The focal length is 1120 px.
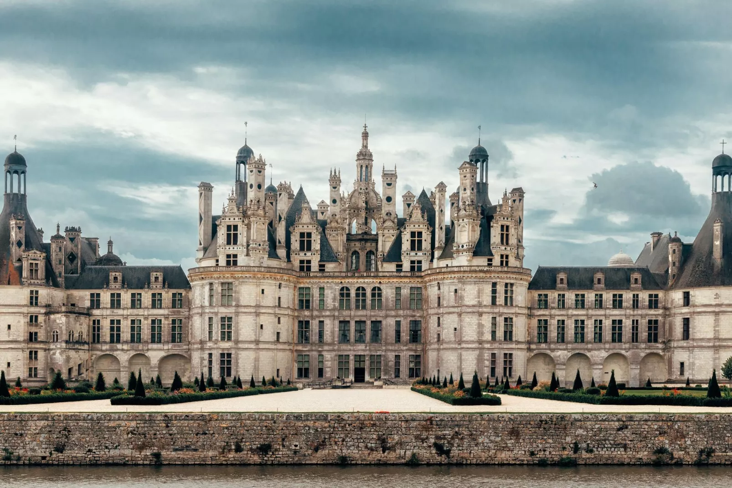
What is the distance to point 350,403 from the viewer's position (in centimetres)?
6712

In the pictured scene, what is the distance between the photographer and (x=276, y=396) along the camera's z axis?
78.8 metres

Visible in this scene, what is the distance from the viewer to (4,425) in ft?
184

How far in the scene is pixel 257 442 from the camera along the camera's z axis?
55375mm

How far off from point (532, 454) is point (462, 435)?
11.6 feet

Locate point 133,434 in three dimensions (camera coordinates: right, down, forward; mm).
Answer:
(-11502, 9448, 55719)

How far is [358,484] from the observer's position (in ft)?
164

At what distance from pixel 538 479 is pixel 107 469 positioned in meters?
20.6

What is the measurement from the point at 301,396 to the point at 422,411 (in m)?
21.2

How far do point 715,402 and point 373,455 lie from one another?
19970 mm

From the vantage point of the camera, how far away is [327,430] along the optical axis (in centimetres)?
5556

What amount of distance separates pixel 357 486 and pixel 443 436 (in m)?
7.37

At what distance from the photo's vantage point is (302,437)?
5547 centimetres

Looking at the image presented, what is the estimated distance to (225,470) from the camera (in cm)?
5397

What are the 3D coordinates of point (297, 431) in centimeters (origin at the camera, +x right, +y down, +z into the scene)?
(-336, 926, 5553)

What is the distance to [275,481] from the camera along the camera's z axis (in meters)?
51.0

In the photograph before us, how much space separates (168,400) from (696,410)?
96.2ft

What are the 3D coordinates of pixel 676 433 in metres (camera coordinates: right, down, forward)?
(15.29, 9.32, 55.38)
